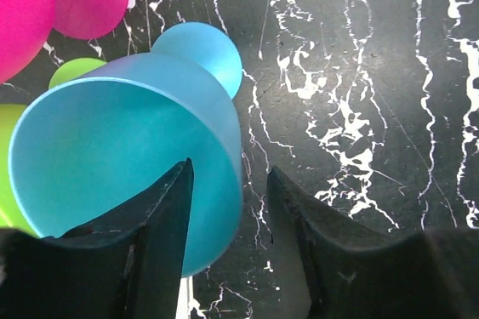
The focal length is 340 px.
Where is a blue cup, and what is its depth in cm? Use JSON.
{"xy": [98, 138], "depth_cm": 15.7}
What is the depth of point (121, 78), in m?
0.099
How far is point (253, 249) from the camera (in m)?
0.340
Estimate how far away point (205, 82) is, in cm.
13.0
